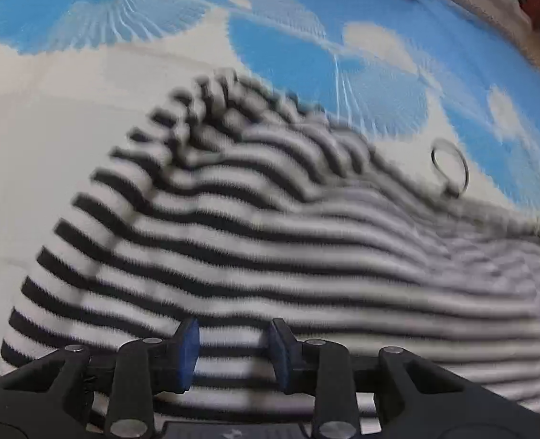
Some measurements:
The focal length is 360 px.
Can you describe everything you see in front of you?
A black-and-white striped piece of fabric, probably a garment, lies rumpled across most of the view, with a small dark loop at its upper right edge. Beneath it is a light surface patterned with blue shapes. The two dark fingers of my gripper are at the bottom of the view, with blue pads on their inner sides.
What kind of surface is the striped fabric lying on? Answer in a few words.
A white and blue patterned surface
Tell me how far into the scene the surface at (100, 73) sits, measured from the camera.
I'd say 251 mm.
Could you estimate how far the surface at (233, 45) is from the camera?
Estimated at 326 mm.
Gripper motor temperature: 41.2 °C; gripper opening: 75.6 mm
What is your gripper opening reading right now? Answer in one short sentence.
My gripper opening reads 75.6 mm.
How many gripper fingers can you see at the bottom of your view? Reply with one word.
Two
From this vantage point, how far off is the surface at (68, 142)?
About 210 mm.
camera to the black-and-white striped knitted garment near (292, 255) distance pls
Depth: 180 mm.
